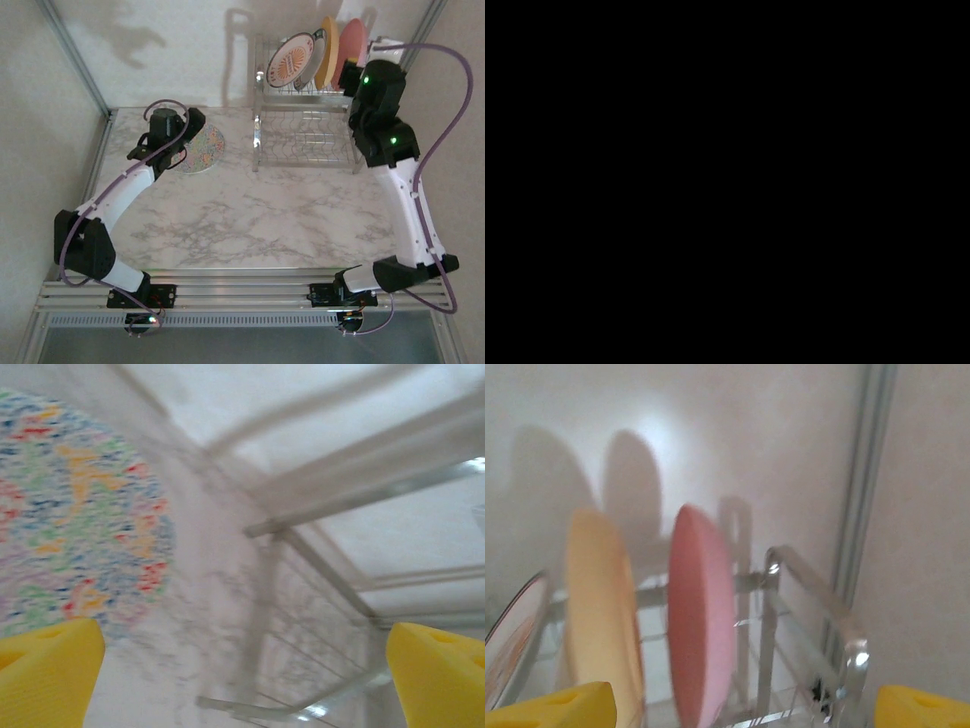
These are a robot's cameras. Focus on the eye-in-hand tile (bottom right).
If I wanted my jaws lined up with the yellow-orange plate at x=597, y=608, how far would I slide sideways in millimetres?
left by 88mm
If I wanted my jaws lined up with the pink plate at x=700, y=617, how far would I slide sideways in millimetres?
left by 29mm
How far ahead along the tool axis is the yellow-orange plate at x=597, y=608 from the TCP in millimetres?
106mm
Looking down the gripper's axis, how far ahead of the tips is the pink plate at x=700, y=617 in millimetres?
124mm
